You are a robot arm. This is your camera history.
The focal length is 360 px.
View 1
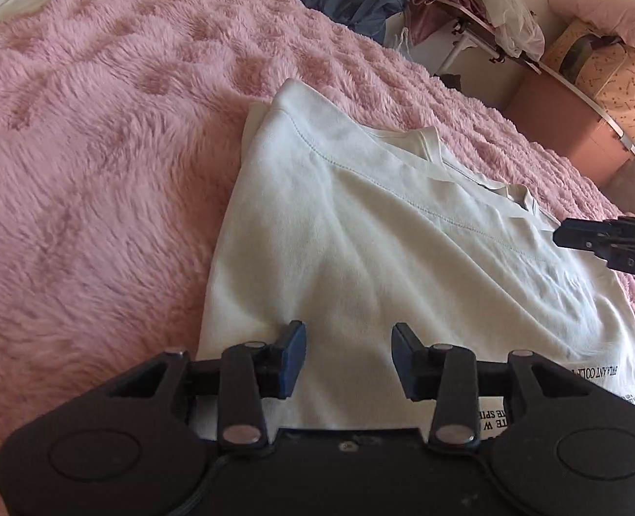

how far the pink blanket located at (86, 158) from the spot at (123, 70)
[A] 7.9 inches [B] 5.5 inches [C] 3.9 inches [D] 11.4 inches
[C]
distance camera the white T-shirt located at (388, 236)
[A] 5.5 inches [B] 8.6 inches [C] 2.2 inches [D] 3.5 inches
[B]
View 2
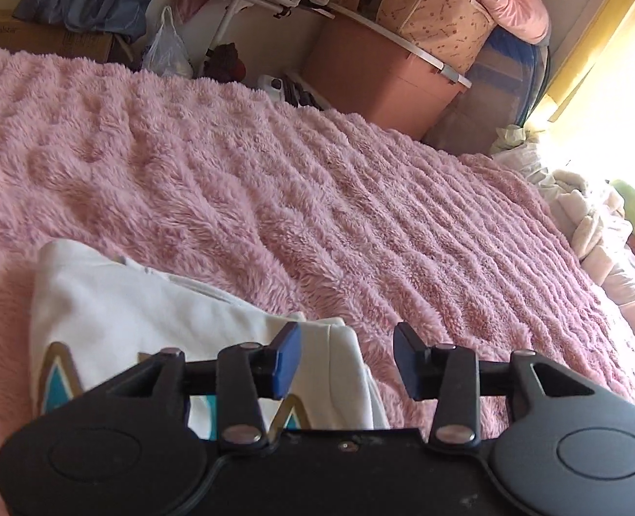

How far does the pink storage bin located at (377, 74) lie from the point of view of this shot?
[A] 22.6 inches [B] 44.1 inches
[B]
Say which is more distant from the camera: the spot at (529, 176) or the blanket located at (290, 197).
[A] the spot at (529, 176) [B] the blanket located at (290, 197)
[A]
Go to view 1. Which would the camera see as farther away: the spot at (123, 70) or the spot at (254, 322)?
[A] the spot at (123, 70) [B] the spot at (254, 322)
[A]
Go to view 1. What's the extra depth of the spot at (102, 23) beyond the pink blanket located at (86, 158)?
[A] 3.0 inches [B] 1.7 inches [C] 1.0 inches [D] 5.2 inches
[A]
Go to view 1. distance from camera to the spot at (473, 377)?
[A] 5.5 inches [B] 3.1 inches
[B]
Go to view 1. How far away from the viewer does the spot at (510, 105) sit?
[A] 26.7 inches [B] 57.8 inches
[B]
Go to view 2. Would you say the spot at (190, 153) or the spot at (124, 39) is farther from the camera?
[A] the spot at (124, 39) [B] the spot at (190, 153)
[A]
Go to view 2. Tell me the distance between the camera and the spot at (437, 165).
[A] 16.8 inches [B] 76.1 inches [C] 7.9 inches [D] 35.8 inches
[D]
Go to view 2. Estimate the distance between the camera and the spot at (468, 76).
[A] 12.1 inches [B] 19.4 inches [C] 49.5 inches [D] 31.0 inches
[C]
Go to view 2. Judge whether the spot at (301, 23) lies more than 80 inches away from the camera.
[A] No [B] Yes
[A]
